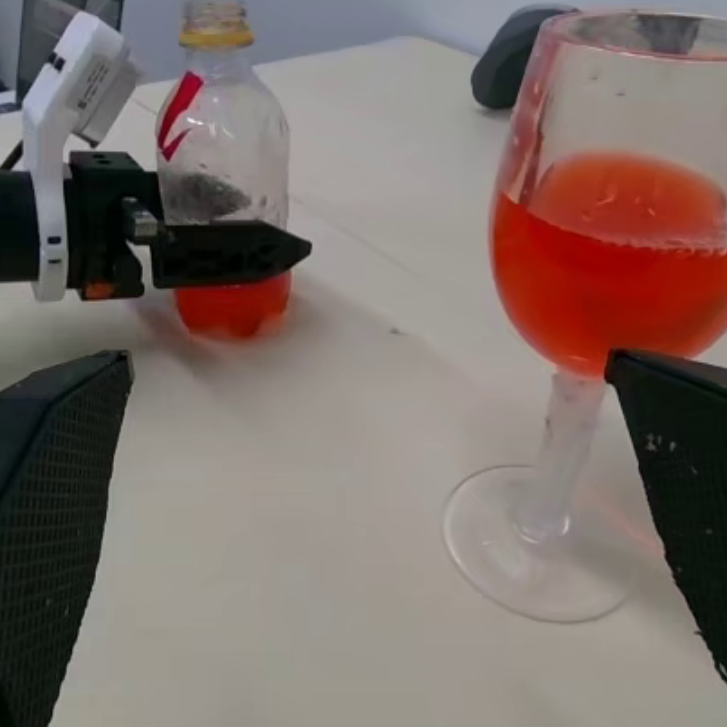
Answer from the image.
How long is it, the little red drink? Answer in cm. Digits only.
5.6
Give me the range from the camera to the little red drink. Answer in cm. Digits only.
35.6
